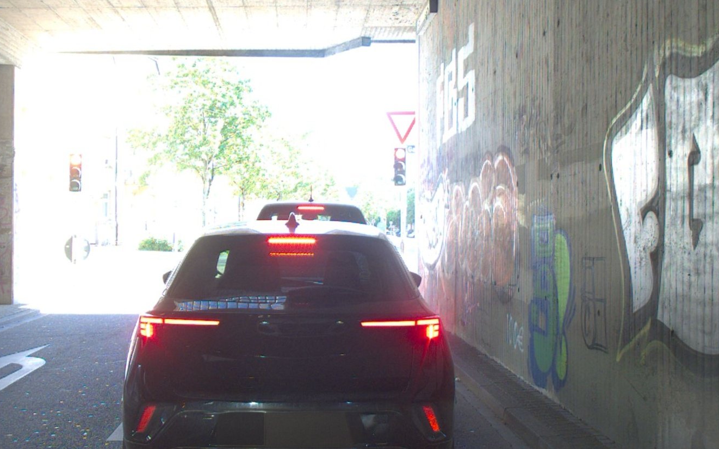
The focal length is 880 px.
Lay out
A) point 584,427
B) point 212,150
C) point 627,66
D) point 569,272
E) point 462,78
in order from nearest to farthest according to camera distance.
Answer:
point 627,66
point 584,427
point 569,272
point 462,78
point 212,150

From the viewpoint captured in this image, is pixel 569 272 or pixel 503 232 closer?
pixel 569 272

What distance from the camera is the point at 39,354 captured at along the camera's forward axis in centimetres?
1008

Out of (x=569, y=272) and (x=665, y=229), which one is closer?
(x=665, y=229)

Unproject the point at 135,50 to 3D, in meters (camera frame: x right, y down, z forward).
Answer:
(-4.45, -3.27, 17.26)

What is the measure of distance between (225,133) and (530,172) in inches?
1963

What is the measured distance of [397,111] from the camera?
19.7 m

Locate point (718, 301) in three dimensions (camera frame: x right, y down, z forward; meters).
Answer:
(1.90, 0.39, 4.72)

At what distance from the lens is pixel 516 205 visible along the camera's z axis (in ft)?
29.2

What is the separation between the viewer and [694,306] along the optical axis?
5001 mm

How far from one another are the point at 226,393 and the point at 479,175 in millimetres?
6881

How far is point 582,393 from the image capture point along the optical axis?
6826 millimetres

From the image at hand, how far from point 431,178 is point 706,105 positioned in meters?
9.69

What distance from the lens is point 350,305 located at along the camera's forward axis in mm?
4410

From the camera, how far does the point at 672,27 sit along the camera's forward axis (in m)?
5.28

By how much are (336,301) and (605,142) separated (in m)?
2.93

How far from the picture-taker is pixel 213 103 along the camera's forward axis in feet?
181

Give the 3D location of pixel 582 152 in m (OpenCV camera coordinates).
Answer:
(1.74, -0.54, 6.90)

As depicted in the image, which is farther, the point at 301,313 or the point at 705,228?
the point at 705,228

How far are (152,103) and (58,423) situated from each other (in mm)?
52171

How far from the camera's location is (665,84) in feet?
17.7

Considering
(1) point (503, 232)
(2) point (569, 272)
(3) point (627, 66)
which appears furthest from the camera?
(1) point (503, 232)

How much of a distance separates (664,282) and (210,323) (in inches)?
111
